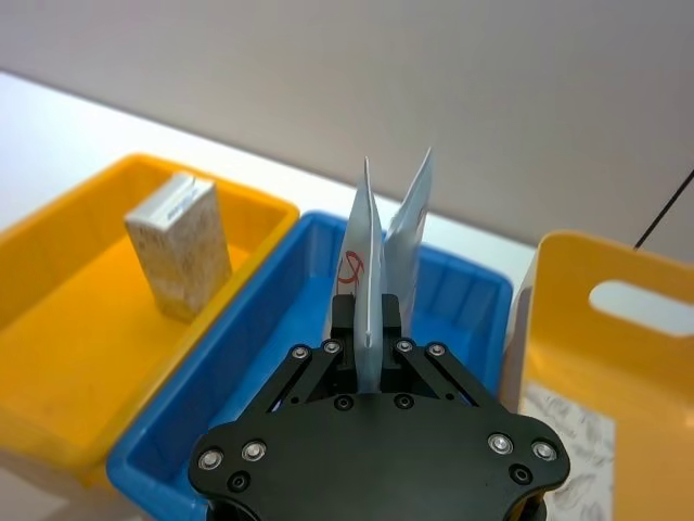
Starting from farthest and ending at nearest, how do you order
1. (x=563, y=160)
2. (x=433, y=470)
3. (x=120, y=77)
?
(x=120, y=77) > (x=563, y=160) > (x=433, y=470)

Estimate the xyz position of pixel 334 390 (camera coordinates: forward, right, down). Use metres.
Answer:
(0.146, -0.005, 0.045)

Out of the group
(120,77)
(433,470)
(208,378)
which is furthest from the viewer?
(120,77)

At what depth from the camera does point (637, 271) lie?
295mm

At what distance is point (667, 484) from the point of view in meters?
0.297

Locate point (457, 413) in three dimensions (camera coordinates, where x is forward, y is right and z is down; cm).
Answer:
(11.4, 2.9, 4.1)

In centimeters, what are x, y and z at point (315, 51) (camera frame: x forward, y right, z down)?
(42.4, -3.4, -20.7)

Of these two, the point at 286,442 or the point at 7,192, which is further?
the point at 7,192

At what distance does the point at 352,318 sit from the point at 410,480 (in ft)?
0.226

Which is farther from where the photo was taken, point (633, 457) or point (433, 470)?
point (633, 457)

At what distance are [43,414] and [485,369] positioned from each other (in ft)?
0.965

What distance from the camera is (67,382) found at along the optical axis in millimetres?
299

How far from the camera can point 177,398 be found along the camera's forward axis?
0.758ft

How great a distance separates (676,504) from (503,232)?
0.285 m

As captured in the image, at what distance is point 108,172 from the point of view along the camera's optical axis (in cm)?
36.6

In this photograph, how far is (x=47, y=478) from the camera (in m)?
0.260

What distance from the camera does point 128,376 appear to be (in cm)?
30.8

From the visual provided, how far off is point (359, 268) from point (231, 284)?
145mm

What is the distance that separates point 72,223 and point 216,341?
0.188m

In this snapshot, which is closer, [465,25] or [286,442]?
[286,442]

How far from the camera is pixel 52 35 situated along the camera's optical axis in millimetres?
548

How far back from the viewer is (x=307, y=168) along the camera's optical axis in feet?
1.758

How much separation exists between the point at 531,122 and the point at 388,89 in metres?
0.140
